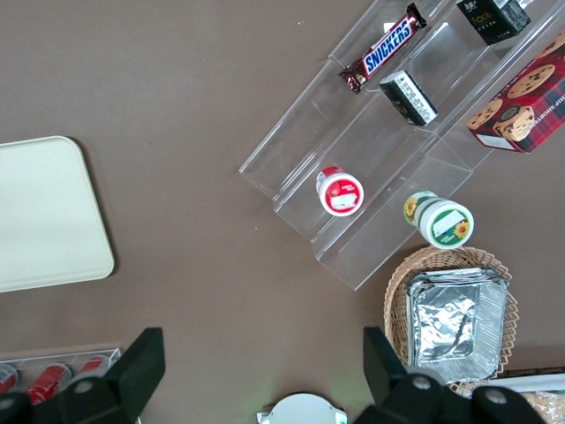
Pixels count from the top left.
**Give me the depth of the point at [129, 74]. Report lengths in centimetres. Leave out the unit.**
55

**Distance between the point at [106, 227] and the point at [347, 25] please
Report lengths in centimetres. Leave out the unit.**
52

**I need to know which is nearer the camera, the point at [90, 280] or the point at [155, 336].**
point at [155, 336]

